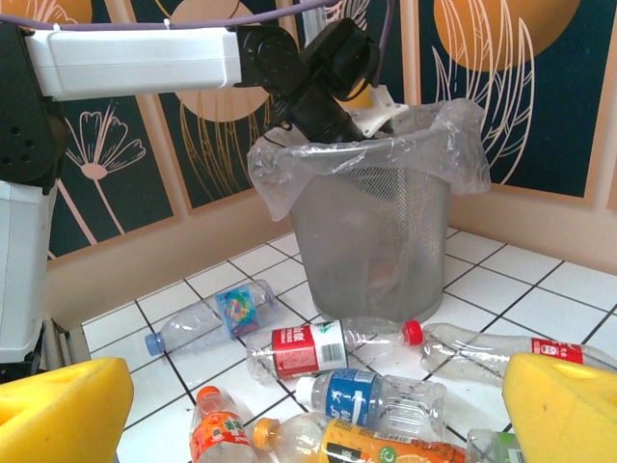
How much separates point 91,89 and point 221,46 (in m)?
0.126

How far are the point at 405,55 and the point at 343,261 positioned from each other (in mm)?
478

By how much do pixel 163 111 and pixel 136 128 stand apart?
0.064 metres

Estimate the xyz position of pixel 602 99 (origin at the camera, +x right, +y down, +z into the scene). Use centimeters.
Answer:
(41.0, -18.9, 52.6)

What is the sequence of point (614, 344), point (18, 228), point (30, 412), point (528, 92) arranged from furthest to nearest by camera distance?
point (528, 92)
point (614, 344)
point (18, 228)
point (30, 412)

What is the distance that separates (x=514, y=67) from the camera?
0.599m

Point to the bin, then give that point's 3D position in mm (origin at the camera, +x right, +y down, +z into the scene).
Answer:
(371, 231), at (80, -5, 479)

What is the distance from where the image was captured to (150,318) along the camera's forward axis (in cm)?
67.4

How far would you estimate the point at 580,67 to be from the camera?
53.2 centimetres

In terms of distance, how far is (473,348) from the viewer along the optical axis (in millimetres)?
439

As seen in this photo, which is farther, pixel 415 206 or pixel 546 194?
pixel 546 194

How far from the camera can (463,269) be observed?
66.3 centimetres

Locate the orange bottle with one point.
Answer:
[386, 449]

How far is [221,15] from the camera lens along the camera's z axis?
2.527 ft

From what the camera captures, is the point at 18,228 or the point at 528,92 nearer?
the point at 18,228

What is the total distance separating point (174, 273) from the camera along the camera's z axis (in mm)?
852

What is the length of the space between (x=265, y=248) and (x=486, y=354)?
0.535 metres

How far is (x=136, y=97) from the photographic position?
2.358 feet

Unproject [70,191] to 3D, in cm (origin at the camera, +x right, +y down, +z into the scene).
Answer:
(-43.6, -8.1, 69.3)
